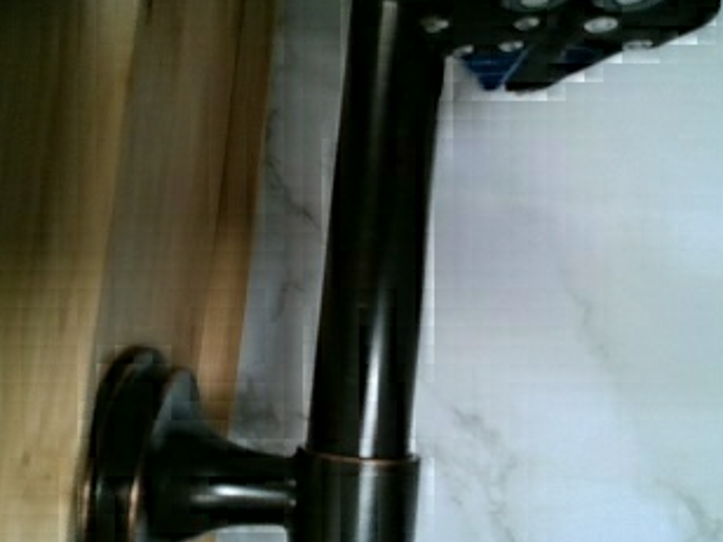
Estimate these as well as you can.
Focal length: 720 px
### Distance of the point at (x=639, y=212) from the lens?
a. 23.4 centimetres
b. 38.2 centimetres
a

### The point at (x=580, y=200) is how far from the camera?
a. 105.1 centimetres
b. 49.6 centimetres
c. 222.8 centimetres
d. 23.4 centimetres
d

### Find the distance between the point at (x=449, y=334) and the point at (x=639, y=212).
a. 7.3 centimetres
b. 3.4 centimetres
a

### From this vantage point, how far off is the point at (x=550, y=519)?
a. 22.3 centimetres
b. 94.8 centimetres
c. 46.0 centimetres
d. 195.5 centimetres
a

